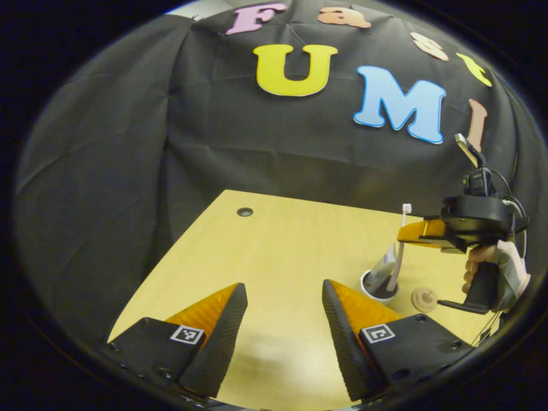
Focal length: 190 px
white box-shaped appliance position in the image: no white box-shaped appliance in view
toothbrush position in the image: x=397, y=266
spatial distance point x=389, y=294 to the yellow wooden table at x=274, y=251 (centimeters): 30.0
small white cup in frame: 1
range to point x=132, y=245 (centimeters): 60.2
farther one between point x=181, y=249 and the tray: can't see any tray
